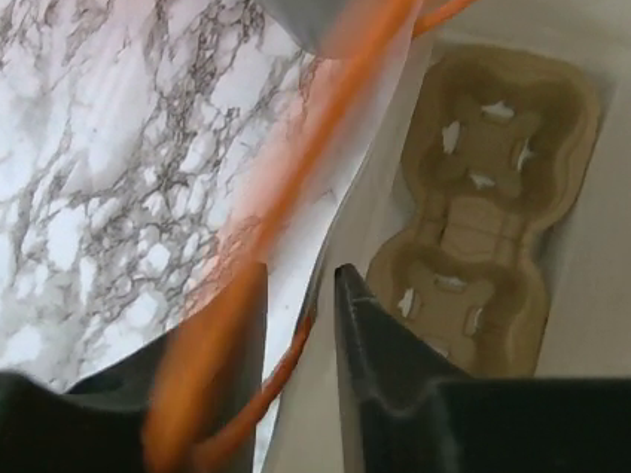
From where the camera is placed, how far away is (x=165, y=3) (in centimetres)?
49.4

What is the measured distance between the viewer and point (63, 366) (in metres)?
0.501

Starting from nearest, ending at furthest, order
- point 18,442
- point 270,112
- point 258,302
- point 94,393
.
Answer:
point 18,442
point 94,393
point 258,302
point 270,112

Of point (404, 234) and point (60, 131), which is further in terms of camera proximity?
point (60, 131)

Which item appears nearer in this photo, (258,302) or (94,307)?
(258,302)

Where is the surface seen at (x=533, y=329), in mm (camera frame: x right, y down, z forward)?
(133, 56, 354)

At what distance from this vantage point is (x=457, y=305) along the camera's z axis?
37.8 cm

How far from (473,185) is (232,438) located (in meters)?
0.295

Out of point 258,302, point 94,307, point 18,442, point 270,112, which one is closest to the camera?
point 18,442

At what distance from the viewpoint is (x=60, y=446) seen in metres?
0.046

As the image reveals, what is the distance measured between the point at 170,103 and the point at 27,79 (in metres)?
0.164

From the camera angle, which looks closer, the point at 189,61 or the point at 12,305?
the point at 189,61

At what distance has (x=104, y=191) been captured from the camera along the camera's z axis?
500mm

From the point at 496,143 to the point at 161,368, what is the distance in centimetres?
32.8

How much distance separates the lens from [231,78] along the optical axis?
466 mm

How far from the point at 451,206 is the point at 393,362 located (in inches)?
11.24

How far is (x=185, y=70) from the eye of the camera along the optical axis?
0.482 m

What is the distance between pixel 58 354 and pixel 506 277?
374 millimetres

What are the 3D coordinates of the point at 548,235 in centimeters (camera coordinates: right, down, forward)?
(15.2, -0.1, 37.8)

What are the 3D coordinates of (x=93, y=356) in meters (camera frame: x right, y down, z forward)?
(-0.185, 0.099, 0.491)

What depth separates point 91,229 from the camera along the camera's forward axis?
50.2 centimetres

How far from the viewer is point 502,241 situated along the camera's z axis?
35.0 centimetres

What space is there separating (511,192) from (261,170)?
188 mm
